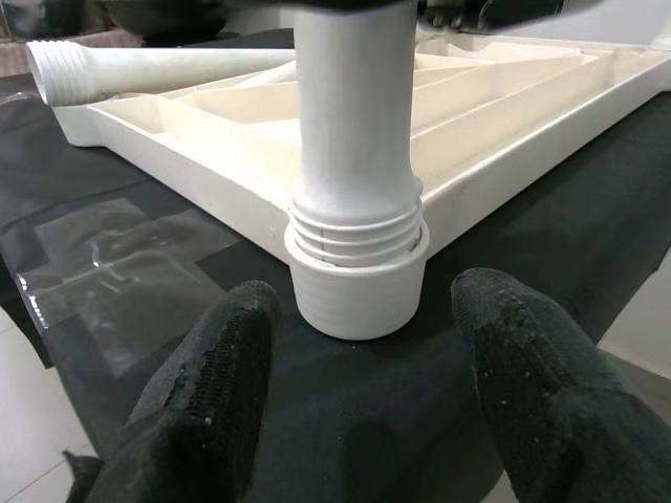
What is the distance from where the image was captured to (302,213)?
0.459 ft

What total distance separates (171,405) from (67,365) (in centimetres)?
12.9

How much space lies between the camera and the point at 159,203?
261mm

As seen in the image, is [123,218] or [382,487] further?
[123,218]

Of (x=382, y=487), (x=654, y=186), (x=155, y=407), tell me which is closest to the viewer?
(x=155, y=407)

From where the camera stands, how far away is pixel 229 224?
0.23 meters

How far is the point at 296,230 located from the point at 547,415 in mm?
101

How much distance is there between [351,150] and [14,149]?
0.36 meters

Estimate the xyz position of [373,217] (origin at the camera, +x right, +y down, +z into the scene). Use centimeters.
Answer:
(1.0, -1.1, 13.3)

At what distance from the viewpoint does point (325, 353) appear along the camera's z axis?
6.27 inches

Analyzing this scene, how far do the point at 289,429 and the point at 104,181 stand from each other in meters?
0.24

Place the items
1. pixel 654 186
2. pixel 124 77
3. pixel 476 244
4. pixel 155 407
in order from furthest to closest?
pixel 124 77
pixel 654 186
pixel 476 244
pixel 155 407

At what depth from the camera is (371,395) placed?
145mm

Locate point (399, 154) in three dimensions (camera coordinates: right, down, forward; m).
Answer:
(0.018, -0.031, 0.131)

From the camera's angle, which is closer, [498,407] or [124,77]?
[498,407]

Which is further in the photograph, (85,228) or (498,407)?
(85,228)

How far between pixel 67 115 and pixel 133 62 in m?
0.07

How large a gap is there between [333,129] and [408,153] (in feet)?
0.09

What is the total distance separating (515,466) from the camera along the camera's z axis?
0.231 feet

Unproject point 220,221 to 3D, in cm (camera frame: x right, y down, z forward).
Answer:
(-6.9, -1.8, 24.1)

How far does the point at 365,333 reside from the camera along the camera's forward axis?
15.9 cm

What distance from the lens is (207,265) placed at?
0.681 ft

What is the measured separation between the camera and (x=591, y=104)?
0.910 feet
